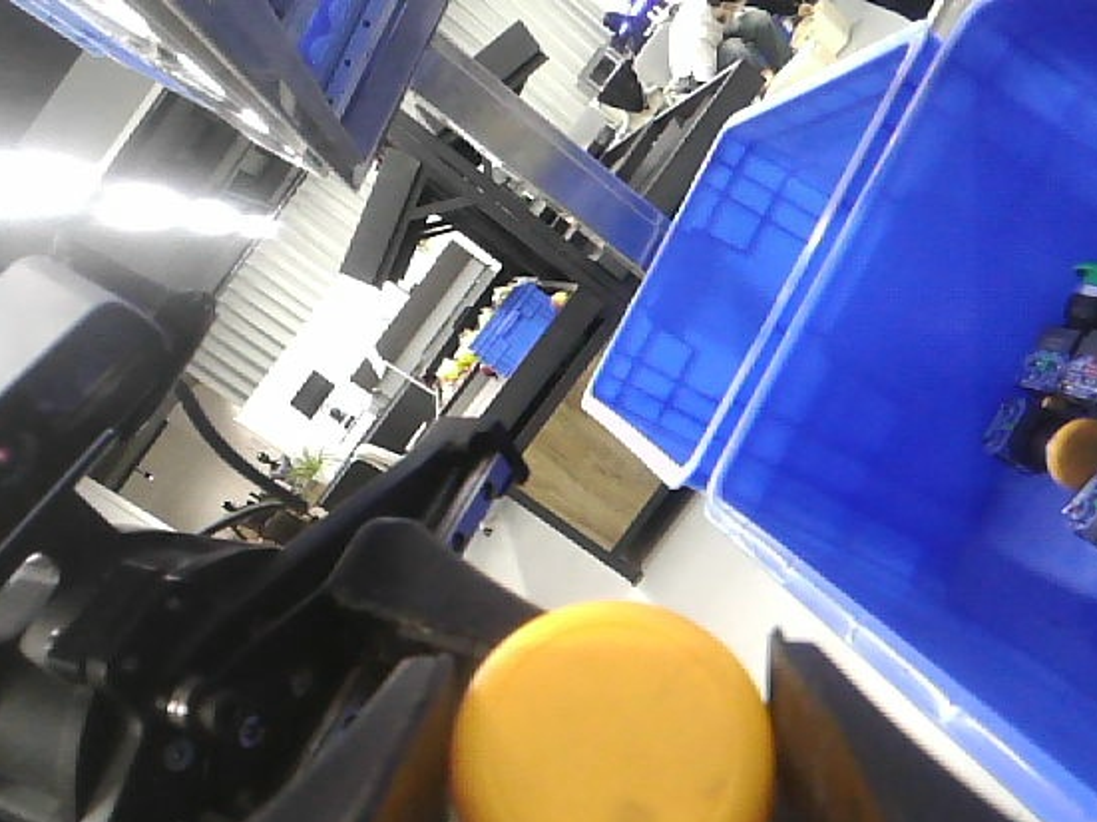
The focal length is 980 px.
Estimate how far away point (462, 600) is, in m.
0.17
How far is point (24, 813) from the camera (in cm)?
17.7
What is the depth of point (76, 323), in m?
0.17
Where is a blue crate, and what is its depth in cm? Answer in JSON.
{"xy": [773, 194], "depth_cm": 97.6}
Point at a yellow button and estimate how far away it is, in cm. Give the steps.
Position in the image: (614, 761)
Edges: (452, 768), (773, 768)
Span in pixels = 773 - 452 = 321 px
True span: about 3.3 cm
Depth = focal length * true span / span in pixels = 980 * 3.3 / 321 = 10.1 cm
